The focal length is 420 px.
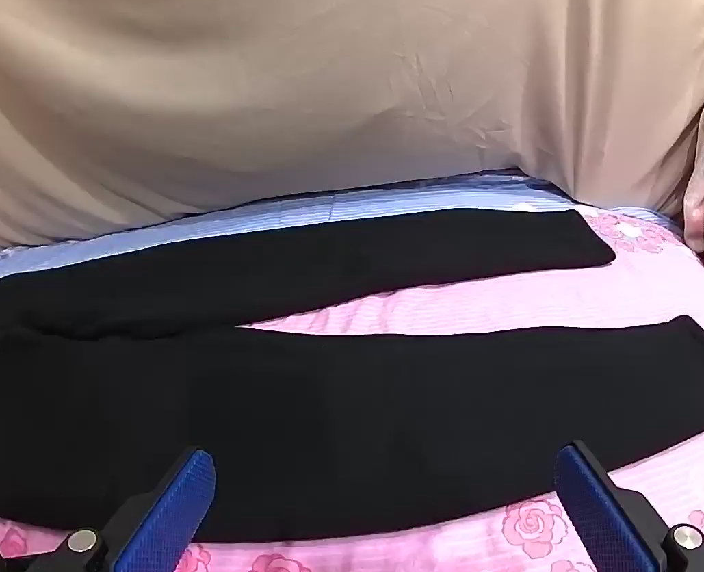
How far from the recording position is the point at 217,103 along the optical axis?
1.411ft

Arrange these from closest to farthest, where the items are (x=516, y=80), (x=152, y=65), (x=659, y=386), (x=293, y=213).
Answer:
1. (x=659, y=386)
2. (x=152, y=65)
3. (x=516, y=80)
4. (x=293, y=213)

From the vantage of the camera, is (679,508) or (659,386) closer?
(679,508)

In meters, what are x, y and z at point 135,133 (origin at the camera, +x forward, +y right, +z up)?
(0.445, -0.265, 0.190)

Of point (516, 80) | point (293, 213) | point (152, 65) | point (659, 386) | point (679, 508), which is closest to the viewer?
point (679, 508)

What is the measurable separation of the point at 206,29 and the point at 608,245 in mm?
518

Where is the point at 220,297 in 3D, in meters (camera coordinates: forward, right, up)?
(0.393, -0.126, -0.009)

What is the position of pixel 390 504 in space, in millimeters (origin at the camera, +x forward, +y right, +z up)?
(198, 19, -113)

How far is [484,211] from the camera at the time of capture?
516 millimetres

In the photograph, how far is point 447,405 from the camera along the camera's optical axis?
25.8 cm

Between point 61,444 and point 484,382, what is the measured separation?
0.305 m

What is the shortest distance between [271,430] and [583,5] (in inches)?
22.25

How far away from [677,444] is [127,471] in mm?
359

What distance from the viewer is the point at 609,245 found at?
43.6 cm

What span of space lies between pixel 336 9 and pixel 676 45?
0.450 metres

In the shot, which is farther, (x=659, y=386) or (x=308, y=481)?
(x=659, y=386)

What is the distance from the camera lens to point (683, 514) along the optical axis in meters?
0.162

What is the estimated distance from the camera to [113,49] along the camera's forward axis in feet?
1.220

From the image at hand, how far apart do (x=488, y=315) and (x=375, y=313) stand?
9.8 cm

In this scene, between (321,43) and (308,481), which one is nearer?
(308,481)

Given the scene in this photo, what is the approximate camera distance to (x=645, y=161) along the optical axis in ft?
1.602

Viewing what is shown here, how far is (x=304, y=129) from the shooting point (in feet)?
1.552

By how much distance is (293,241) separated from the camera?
0.489 metres
